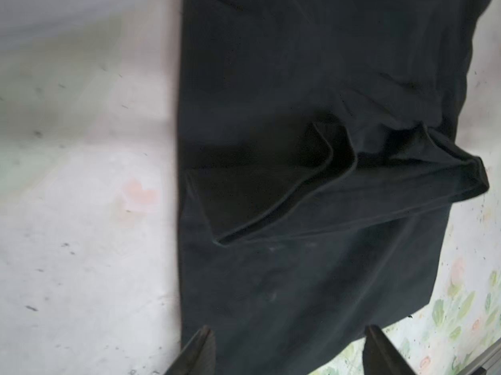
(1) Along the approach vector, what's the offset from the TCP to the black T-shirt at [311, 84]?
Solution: 0.126 m
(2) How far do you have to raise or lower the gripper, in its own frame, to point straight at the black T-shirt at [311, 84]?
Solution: Up by 0.067 m
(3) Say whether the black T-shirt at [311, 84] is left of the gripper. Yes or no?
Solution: No
